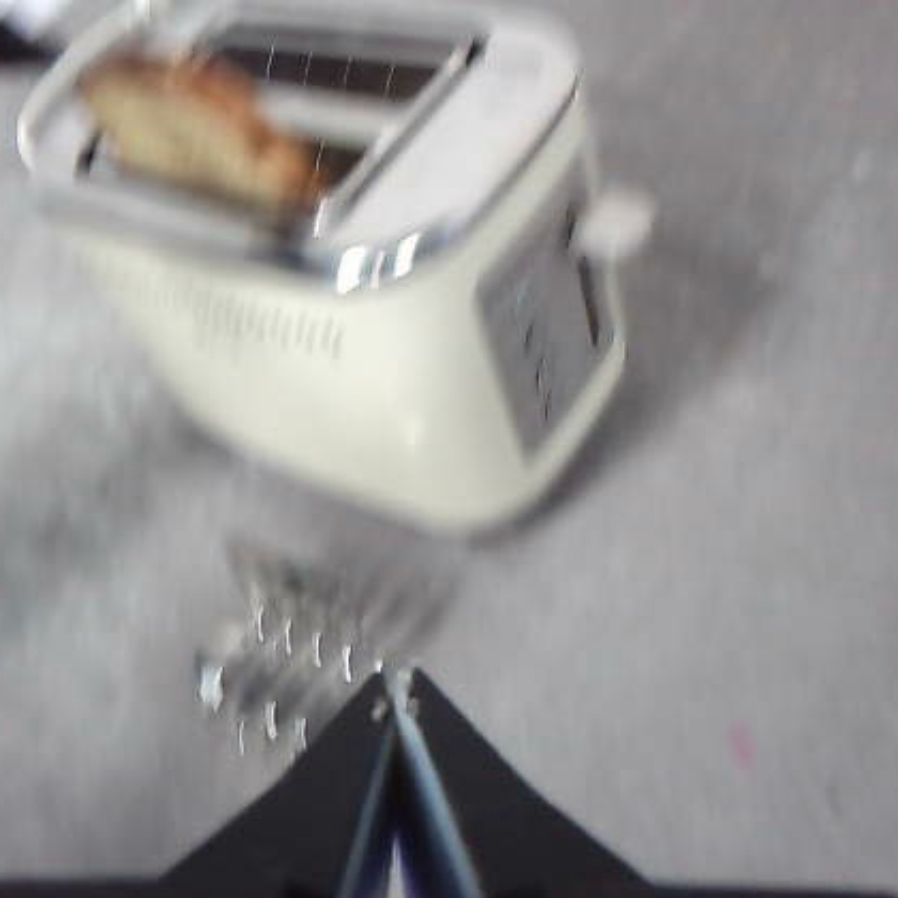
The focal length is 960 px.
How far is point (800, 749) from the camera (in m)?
0.373
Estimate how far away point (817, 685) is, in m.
0.385
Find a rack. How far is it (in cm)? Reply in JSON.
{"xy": [317, 642], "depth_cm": 47.1}
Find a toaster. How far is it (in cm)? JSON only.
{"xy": [405, 345], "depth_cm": 36.1}
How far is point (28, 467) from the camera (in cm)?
61.7
